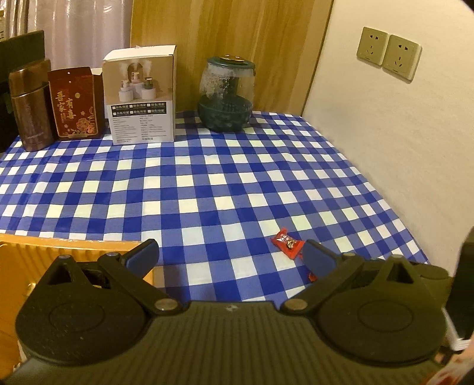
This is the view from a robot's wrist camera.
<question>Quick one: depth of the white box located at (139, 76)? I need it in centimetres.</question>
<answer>33.1 centimetres</answer>
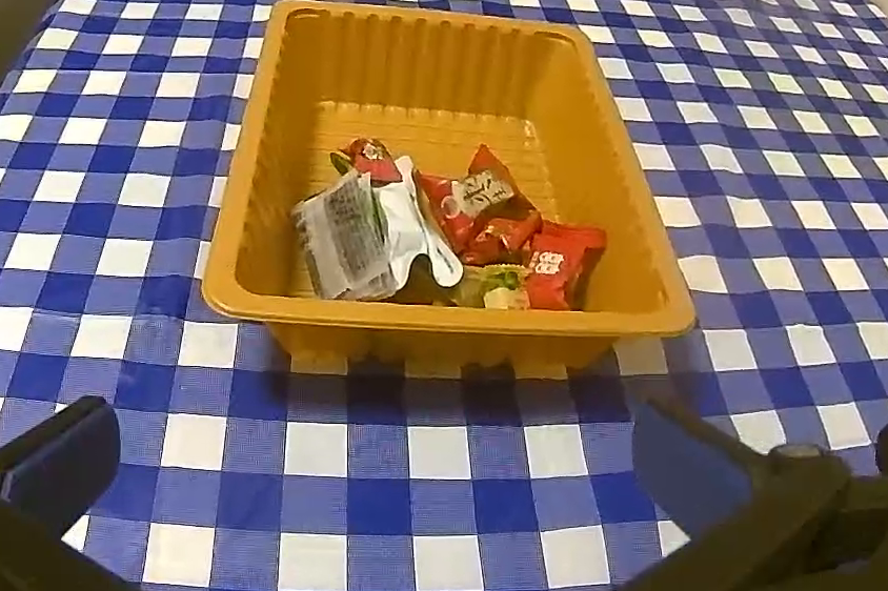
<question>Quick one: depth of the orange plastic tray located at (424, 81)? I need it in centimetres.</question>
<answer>53.2 centimetres</answer>
